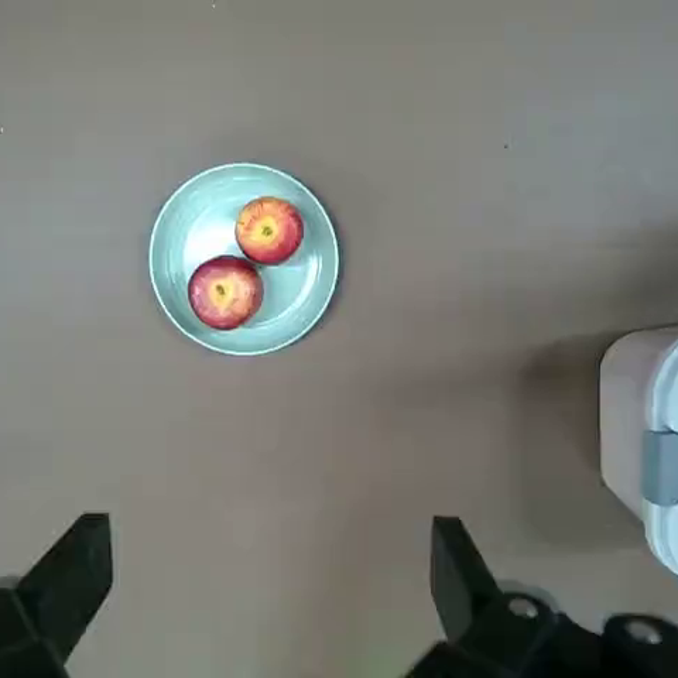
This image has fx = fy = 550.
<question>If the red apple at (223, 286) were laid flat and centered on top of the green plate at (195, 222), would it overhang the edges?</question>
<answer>no</answer>
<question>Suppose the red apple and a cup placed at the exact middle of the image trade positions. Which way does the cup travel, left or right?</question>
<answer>left</answer>
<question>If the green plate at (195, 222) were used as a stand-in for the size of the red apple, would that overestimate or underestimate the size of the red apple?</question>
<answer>overestimate</answer>
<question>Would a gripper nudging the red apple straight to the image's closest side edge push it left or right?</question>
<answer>left</answer>
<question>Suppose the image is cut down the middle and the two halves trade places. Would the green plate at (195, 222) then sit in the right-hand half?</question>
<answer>yes</answer>
